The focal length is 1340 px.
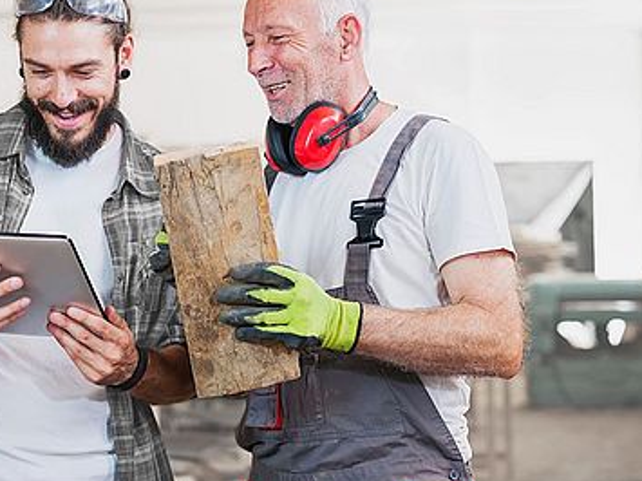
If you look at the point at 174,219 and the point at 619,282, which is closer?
the point at 174,219

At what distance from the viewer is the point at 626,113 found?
427 cm

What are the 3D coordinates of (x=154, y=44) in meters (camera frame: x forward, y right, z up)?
(4.23, -0.53, 0.62)

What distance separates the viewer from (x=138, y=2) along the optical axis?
4.31 meters

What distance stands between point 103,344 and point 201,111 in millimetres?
2553

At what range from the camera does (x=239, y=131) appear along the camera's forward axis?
4.22 metres

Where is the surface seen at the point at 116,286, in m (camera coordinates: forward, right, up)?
(1.87, -0.29, -0.06)

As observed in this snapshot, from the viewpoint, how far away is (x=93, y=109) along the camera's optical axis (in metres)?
1.85

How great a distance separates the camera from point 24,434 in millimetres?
1798

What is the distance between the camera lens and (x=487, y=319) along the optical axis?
1583mm

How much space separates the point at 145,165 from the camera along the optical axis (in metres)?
1.92

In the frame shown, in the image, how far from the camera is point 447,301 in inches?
66.6

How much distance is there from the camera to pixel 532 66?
14.2ft

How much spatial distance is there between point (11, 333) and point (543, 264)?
269 cm

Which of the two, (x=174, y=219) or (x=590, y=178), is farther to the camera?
(x=590, y=178)

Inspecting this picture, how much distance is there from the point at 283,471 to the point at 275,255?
295 mm

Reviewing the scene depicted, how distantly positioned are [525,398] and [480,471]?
0.27 m

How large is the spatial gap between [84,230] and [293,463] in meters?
0.45

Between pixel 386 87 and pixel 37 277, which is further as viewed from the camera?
pixel 386 87

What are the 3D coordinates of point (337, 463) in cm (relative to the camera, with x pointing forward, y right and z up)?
(167, 2, -28)

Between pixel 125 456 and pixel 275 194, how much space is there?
42 centimetres
